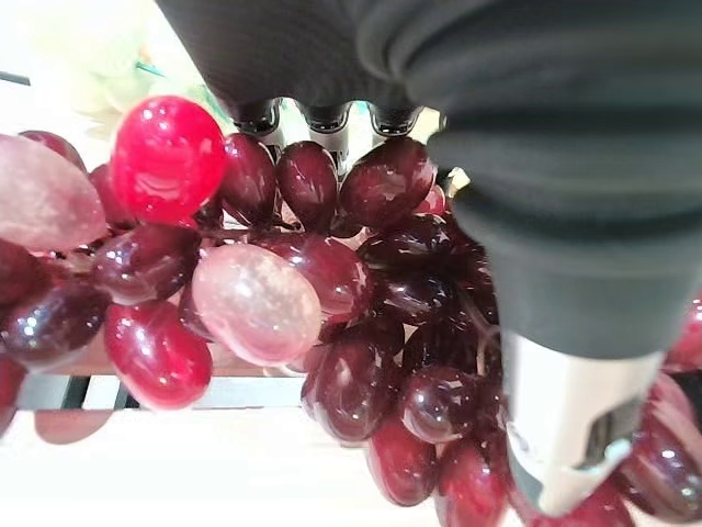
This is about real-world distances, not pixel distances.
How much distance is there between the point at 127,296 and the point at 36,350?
2.3cm

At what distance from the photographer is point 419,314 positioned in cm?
10.0

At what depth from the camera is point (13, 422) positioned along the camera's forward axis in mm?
102

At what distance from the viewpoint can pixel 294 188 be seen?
0.335 feet

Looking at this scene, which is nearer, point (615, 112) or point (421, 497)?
point (615, 112)

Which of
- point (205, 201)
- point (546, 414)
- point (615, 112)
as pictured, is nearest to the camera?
point (615, 112)

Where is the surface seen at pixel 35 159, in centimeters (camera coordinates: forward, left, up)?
(8.4, 7.9, 3.1)

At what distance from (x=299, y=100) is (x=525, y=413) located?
91mm

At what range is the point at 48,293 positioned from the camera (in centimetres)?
8.7

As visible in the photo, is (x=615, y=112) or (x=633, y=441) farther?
(x=633, y=441)

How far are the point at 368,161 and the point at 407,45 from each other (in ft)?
0.161

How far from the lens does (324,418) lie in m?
0.096

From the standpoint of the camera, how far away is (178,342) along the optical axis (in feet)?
0.307

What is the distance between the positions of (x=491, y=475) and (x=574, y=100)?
87mm

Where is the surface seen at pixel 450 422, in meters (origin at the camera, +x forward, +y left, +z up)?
(0.090, -0.024, -0.036)

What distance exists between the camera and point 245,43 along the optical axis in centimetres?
6.7

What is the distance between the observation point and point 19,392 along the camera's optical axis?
0.090 meters

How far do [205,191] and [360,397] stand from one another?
68mm

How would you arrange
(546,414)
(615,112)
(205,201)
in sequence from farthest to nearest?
(205,201) → (546,414) → (615,112)

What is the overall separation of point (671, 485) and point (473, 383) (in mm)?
50

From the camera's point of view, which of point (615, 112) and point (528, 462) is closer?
point (615, 112)

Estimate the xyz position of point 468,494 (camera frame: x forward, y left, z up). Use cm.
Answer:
(9.3, -2.9, -5.7)

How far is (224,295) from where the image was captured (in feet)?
0.250
